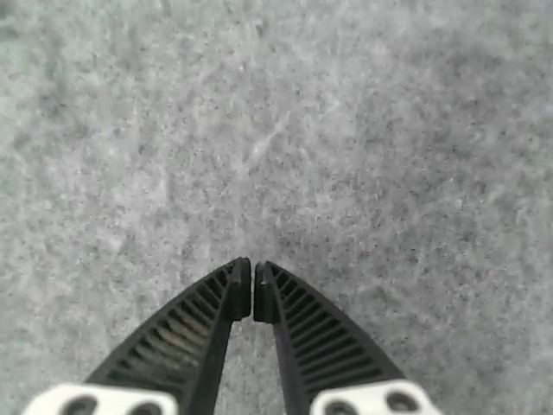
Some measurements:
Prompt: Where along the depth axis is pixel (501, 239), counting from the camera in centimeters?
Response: approx. 14.1 centimetres

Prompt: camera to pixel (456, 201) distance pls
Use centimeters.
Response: approx. 14.2 centimetres

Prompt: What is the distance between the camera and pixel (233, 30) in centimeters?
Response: approx. 14.8 centimetres

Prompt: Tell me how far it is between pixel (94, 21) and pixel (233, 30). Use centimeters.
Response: approx. 5.3 centimetres

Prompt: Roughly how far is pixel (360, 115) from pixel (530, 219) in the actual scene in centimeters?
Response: approx. 7.2 centimetres

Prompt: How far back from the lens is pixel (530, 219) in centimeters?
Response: approx. 14.2 centimetres

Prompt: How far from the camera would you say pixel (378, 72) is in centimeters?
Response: approx. 14.7 centimetres

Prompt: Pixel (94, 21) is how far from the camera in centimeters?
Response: approx. 14.8 centimetres

